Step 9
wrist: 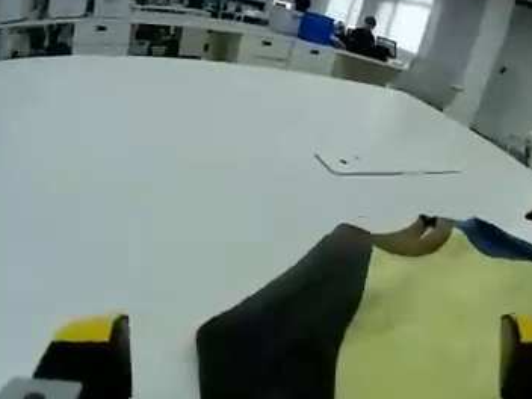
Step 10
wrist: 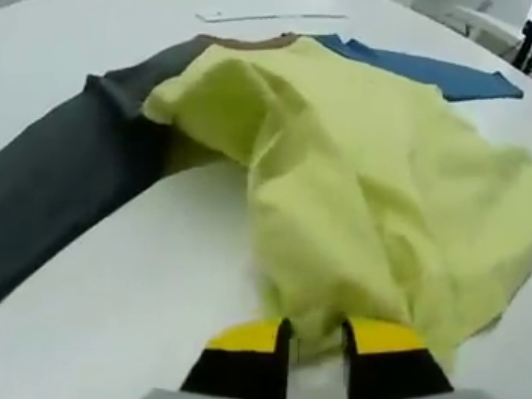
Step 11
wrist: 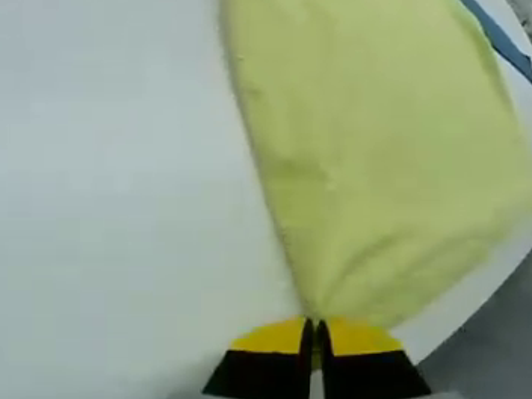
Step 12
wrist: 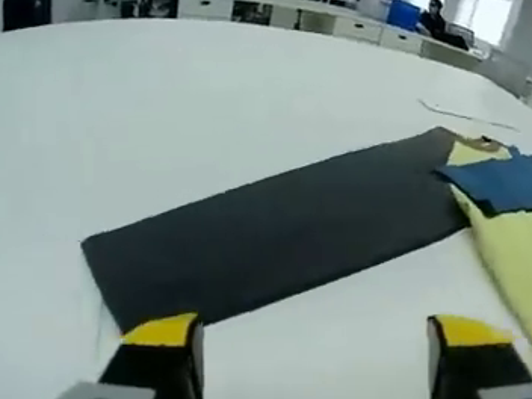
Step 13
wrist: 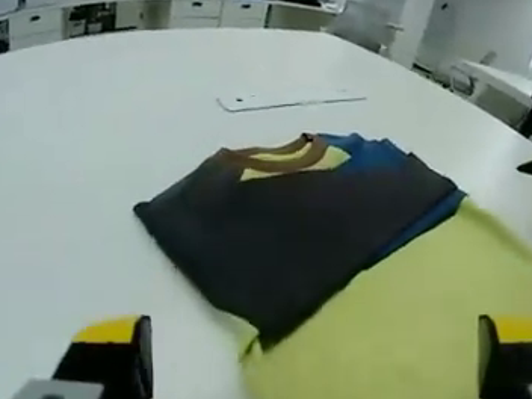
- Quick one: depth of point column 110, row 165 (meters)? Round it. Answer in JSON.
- {"value_m": 0.30}
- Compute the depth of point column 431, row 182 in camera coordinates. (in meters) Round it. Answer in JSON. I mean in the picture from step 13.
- {"value_m": 0.34}
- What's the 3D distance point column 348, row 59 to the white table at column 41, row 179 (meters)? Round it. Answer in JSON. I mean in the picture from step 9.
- {"value_m": 2.80}
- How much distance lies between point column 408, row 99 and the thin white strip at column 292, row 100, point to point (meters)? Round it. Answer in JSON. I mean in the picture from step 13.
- {"value_m": 0.31}
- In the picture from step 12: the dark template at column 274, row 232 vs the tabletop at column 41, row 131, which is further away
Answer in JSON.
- {"value": "tabletop"}
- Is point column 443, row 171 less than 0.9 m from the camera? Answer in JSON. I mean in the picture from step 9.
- {"value": true}
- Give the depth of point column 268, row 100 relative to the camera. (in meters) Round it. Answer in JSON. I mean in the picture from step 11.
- {"value_m": 0.14}
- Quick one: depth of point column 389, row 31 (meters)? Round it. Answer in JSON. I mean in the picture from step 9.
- {"value_m": 4.98}
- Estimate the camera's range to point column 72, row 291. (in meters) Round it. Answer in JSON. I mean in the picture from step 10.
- {"value_m": 0.13}
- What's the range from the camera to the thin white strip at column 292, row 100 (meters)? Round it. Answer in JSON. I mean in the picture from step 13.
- {"value_m": 0.49}
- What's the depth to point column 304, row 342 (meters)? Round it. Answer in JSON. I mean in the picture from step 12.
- {"value_m": 0.17}
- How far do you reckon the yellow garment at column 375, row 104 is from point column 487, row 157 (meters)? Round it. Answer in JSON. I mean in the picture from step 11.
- {"value_m": 0.14}
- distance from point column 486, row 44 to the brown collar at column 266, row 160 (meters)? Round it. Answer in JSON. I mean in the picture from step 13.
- {"value_m": 4.93}
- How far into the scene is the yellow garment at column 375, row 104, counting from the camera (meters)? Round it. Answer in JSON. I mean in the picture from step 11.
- {"value_m": 0.17}
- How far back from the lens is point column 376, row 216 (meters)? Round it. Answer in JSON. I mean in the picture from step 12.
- {"value_m": 0.26}
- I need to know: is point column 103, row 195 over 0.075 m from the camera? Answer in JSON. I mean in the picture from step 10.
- {"value": true}
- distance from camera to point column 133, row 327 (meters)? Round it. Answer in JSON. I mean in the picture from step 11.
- {"value_m": 0.10}
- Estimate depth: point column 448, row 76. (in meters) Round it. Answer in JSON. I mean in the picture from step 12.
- {"value_m": 0.86}
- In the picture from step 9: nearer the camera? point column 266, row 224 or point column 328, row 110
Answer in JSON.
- {"value": "point column 266, row 224"}
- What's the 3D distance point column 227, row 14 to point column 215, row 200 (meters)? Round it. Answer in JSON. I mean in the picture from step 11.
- {"value_m": 0.10}
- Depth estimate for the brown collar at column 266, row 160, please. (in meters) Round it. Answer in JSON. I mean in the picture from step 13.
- {"value_m": 0.32}
